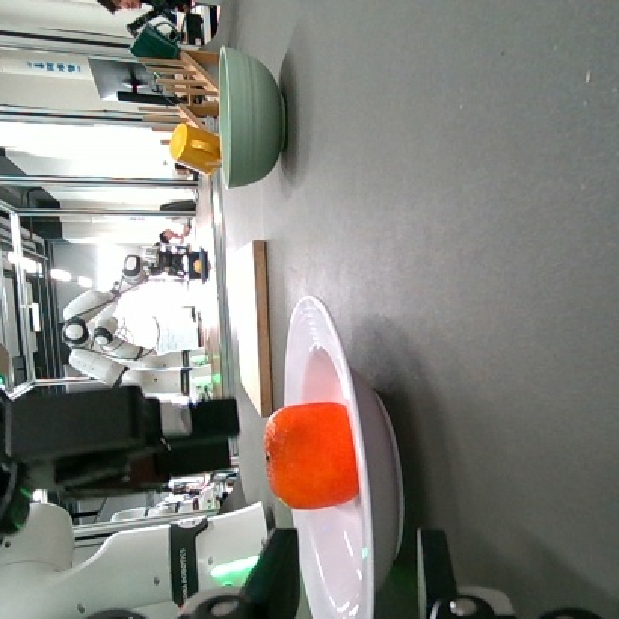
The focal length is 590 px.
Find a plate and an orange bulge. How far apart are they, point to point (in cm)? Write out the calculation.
Plate: pixel (349, 539), depth ≈ 36.8 cm
Orange bulge: pixel (308, 441), depth ≈ 32.5 cm
Gap in the image plane ≈ 7.1 cm
Depth gap = 36.8 - 32.5 = 4.3 cm
Distance = √(gap in the image plane² + depth gap²) = √(7.1² + 4.3²) = 8.3 cm
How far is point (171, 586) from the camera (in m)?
0.776
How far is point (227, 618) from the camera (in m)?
0.115
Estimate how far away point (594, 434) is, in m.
0.155
